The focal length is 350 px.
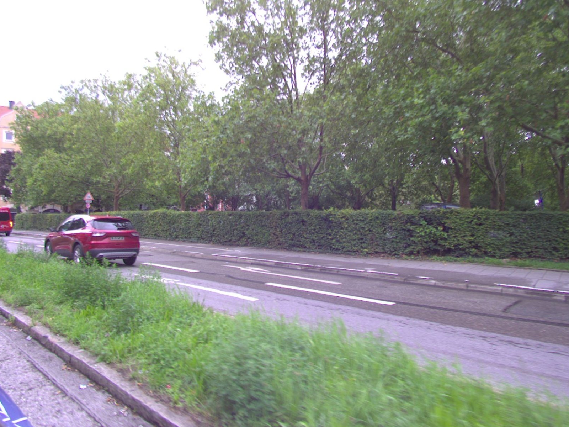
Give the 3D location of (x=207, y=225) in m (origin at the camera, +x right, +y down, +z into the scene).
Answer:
(-4.41, 0.65, 20.19)

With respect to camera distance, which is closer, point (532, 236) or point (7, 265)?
point (7, 265)

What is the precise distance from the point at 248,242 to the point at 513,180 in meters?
38.4

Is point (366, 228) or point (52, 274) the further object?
point (366, 228)

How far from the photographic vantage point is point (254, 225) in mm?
17778

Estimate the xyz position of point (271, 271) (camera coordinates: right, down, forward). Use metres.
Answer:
(-0.43, 1.80, 11.40)

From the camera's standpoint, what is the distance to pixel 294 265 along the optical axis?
482 inches

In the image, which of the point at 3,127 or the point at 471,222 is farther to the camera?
the point at 3,127

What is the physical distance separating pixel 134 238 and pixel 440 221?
10.3 meters

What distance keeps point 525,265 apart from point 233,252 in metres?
11.0

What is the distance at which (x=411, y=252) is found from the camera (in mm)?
13686

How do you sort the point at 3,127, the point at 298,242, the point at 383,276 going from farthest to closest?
the point at 3,127 > the point at 298,242 > the point at 383,276

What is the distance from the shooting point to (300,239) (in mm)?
16065

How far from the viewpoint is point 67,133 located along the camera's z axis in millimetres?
34827

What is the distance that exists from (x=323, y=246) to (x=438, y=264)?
4.86 metres

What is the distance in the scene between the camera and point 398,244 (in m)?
13.6

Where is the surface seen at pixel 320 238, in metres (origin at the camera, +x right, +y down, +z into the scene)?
(1.55, 1.06, 15.44)

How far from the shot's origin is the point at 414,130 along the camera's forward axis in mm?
12309

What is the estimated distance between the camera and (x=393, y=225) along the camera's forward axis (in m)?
13.7

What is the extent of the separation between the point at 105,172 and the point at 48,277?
1251 inches

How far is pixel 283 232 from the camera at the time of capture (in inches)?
651

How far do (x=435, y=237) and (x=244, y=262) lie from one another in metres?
6.98

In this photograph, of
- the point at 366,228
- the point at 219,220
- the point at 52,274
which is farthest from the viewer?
the point at 219,220
